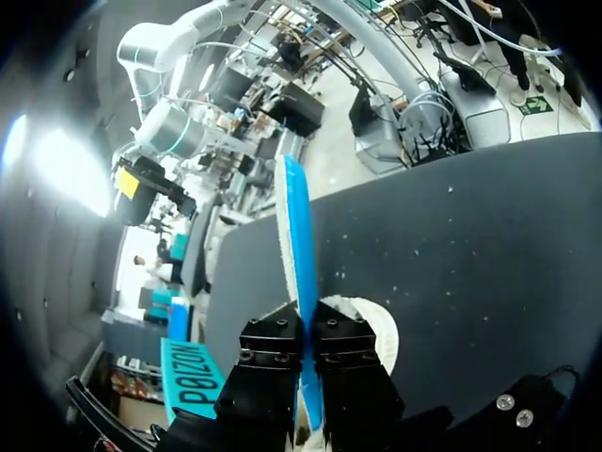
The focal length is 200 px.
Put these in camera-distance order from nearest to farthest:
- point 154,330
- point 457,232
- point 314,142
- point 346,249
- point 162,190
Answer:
point 457,232, point 346,249, point 162,190, point 154,330, point 314,142

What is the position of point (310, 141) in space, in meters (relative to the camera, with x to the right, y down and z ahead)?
(0.054, -0.969, 2.010)

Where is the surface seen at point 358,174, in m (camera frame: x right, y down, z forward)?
(0.367, -0.391, 1.309)

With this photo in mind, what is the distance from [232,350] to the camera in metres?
0.362

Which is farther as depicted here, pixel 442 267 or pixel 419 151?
pixel 419 151

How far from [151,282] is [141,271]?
1.030ft

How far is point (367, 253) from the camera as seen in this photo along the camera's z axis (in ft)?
0.638

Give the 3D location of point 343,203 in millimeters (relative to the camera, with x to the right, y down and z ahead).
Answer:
(48, -34, 246)

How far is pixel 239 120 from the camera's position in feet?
6.523

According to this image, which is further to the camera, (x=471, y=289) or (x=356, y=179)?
(x=356, y=179)

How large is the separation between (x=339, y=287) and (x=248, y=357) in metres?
0.153

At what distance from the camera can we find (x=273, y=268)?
32.9cm

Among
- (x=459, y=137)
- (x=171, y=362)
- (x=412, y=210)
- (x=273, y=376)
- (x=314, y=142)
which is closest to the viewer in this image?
(x=273, y=376)

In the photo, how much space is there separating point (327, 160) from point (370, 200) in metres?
1.552

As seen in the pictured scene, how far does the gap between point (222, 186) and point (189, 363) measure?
3357mm

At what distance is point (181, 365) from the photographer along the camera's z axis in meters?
0.342

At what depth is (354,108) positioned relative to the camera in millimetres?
745

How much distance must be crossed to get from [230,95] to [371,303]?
2282mm

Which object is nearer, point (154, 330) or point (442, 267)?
point (442, 267)

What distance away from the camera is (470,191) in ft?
0.406

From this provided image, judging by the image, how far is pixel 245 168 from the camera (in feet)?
7.402

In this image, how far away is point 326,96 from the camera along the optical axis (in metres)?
2.127

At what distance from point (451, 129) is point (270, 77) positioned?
4249 mm
